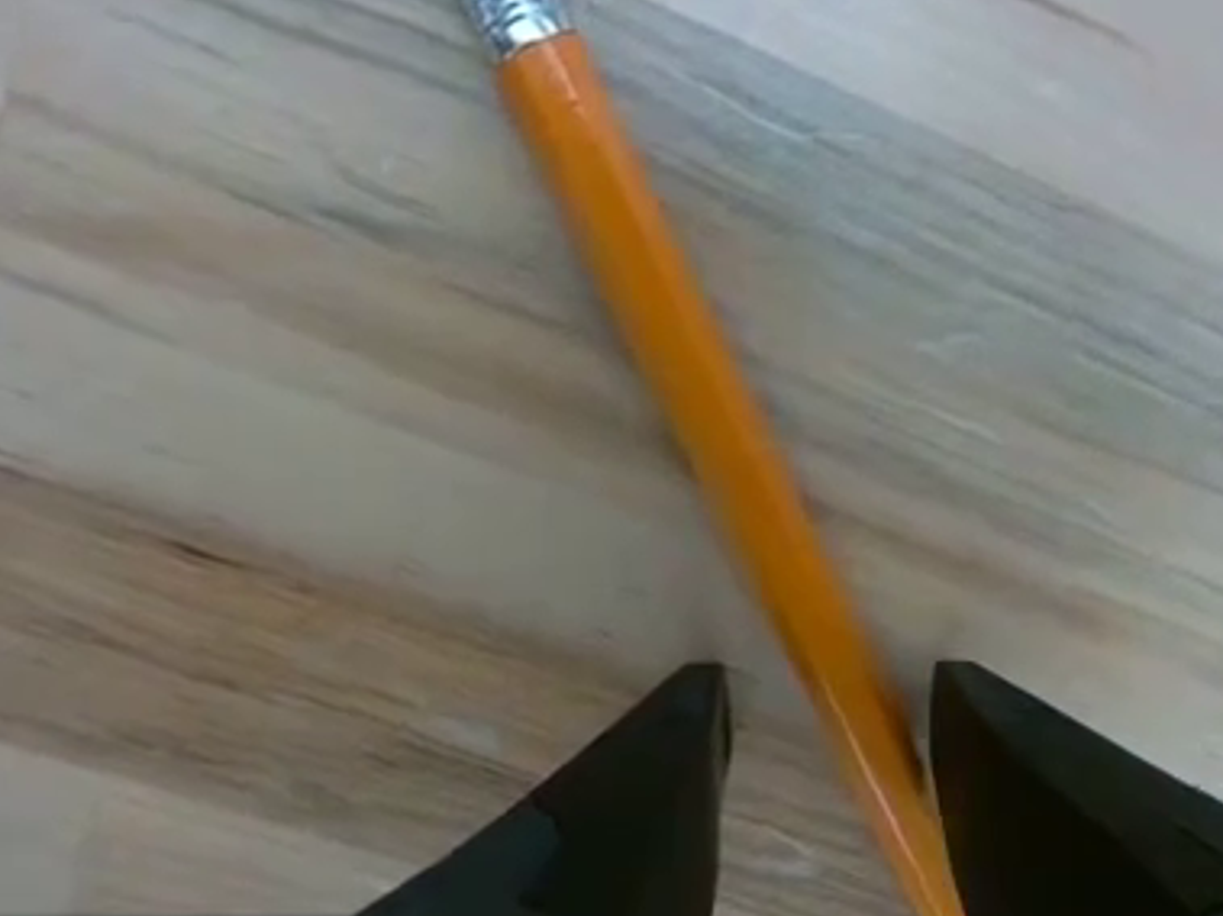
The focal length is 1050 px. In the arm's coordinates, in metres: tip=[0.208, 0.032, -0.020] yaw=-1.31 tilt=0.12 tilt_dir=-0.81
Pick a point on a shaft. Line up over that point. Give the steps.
Shaft: pixel (872, 743)
Where the gripper would land: (817, 714)
Gap right in the image ≈ 0.004 m
Gap up in the image ≈ 0.000 m
Image right, in the arm's axes = (cos(yaw), sin(yaw)) = (cos(-1.31), sin(-1.31)) = (0.258, -0.966)
Image up, in the arm's axes = (-sin(yaw), cos(yaw)) = (0.966, 0.258)
Move = gap right × image right + gap up × image up = 0.004 × (0.258, -0.966) + 0.000 × (0.966, 0.258) = (0.001, -0.004) m
Goal = tip + move = (0.208, 0.032) + (0.001, -0.004) = (0.209, 0.028) m
Length of the move = √(0.001² + (-0.004)²) = 0.004 m
Lined up already (within 0.02 m)? 0.004 < 0.02, so yes
